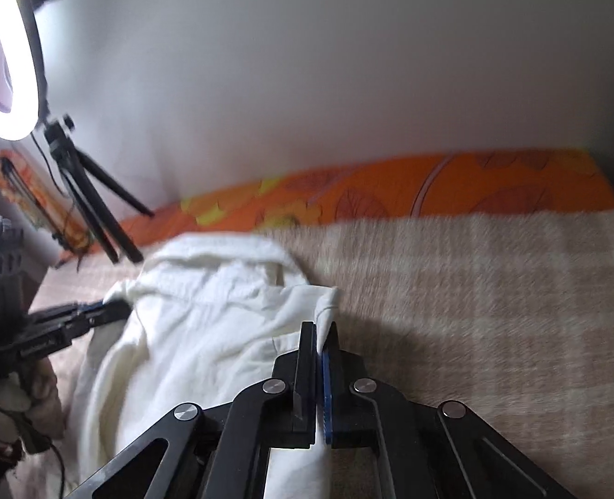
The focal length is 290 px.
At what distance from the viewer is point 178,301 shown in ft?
0.71

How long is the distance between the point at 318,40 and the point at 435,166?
0.491 ft

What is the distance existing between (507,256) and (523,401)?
9.0cm

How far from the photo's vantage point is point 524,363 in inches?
4.20

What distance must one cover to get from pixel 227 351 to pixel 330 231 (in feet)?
0.38

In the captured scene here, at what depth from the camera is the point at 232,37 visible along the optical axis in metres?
0.20

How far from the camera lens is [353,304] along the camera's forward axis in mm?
172

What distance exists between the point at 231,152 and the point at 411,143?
200mm

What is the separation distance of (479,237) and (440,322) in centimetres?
6.7

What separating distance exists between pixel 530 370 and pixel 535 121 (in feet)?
0.71

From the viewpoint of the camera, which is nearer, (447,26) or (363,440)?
(363,440)

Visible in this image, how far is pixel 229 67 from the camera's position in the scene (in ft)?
0.74

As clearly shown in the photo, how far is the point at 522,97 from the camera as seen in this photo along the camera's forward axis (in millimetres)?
170

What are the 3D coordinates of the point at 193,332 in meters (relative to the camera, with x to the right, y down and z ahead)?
(-0.083, 0.060, 0.192)

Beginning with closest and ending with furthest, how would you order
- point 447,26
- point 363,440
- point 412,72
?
1. point 363,440
2. point 447,26
3. point 412,72

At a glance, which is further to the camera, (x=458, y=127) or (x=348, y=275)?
(x=458, y=127)

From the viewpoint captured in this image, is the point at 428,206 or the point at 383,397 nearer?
the point at 383,397

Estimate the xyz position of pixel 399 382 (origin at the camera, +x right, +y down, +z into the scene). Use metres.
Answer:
(0.047, 0.068, 0.130)

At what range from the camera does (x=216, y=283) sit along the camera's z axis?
0.21m

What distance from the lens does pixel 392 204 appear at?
0.22 metres

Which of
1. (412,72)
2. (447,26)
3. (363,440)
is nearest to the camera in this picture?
(363,440)

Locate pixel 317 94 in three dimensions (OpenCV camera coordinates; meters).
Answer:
(0.009, -0.143, 0.236)

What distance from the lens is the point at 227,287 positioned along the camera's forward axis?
0.20m
